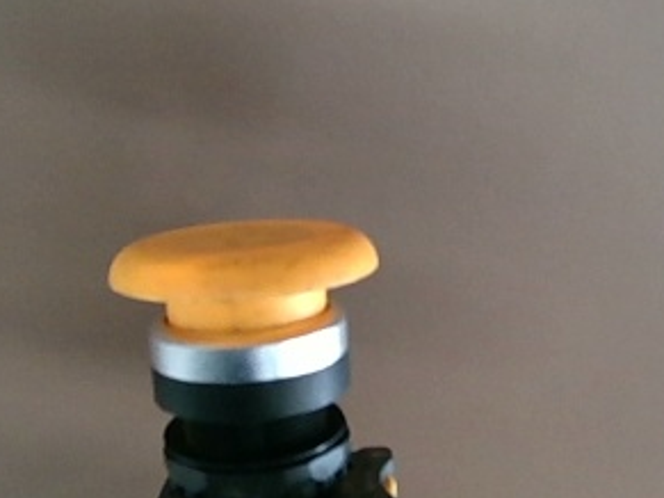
Less than 20 centimeters from the camera: is that where the spot at pixel [236, 309] is? (Y/N)
Y
Give the depth of the button at [245, 387] relative to the camera. [centimetres] Just the number.
12.6
Please tell me the depth of the spot at pixel [293, 314] as seen from the camera. [centimetres] Just the number.
13.1
How far is the spot at pixel [384, 323] from the button at [245, 387] in centimetres? Just the number.
18.9
What's the distance between the spot at pixel [592, 384] and the spot at pixel [293, 314] in centimetres? Just the number.
23.1
